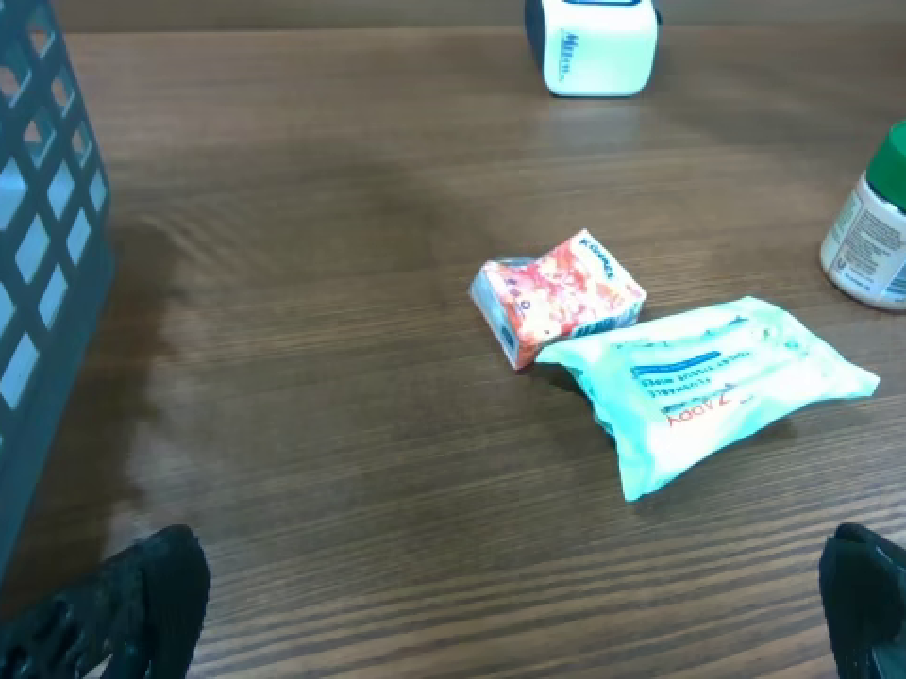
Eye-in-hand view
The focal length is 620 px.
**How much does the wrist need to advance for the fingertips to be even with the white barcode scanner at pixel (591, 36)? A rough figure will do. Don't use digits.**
forty-four centimetres

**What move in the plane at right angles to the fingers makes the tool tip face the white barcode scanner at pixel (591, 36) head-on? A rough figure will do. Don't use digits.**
right: five centimetres, then up: eight centimetres

